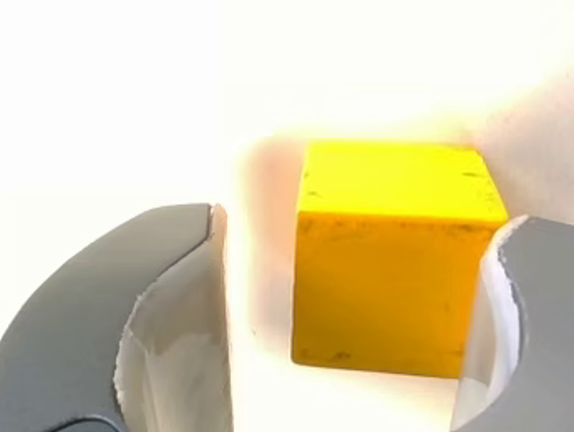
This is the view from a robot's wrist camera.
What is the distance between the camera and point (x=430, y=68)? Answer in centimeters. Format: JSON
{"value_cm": 15}
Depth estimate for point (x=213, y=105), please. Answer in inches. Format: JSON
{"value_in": 6}
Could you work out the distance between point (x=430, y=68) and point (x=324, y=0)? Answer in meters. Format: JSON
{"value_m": 0.03}
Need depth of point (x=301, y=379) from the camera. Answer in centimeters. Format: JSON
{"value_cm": 20}
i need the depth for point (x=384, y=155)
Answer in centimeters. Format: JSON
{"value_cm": 15}
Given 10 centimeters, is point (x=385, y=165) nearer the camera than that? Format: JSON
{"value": false}
